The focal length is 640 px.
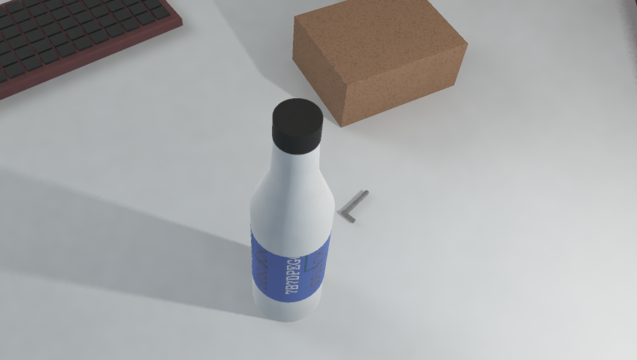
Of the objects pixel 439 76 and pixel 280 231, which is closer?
pixel 280 231

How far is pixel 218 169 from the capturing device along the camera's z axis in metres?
0.633

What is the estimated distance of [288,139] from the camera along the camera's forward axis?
1.211 feet

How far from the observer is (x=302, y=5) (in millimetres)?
785

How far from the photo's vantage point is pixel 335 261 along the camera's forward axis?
0.582 metres

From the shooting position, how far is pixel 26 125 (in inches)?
25.55

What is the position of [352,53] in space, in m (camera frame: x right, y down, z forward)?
(0.035, -0.129, 0.650)

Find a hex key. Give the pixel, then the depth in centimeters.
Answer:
(353, 205), 61.4 centimeters

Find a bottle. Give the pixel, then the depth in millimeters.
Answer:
(291, 217), 421 millimeters

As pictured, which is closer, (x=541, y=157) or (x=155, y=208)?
(x=155, y=208)

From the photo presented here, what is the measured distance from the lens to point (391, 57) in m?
0.651

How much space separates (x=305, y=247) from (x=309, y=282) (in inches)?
2.36

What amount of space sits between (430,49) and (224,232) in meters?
0.282

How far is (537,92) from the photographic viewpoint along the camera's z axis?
28.56 inches

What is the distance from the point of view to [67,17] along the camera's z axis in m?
0.724

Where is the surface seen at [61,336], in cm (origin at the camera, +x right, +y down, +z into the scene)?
(-21.0, 12.8, 52.5)

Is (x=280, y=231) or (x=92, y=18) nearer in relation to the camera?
(x=280, y=231)

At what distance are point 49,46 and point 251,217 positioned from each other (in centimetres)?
38.5

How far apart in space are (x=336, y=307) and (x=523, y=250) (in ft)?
0.618

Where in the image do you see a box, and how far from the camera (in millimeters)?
(375, 55), 651 millimeters
